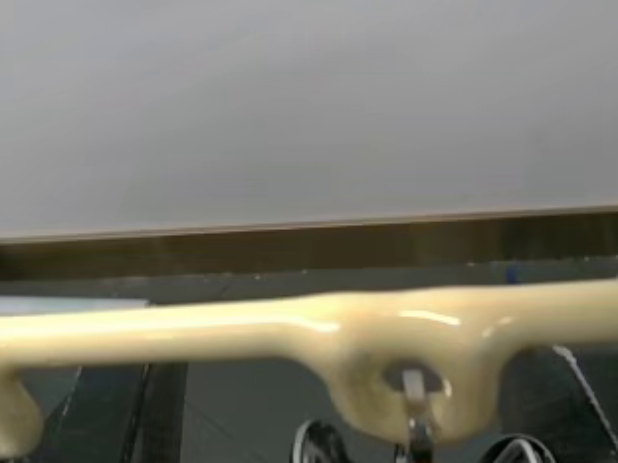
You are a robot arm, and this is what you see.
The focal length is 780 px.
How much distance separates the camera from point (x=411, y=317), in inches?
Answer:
about 2.4 in
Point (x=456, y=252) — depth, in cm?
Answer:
about 101.8 cm
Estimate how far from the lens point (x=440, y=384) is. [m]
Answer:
about 0.070 m
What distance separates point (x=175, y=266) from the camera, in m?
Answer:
about 1.076 m
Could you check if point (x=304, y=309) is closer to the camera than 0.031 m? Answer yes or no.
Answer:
no
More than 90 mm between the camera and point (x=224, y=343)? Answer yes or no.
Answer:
no
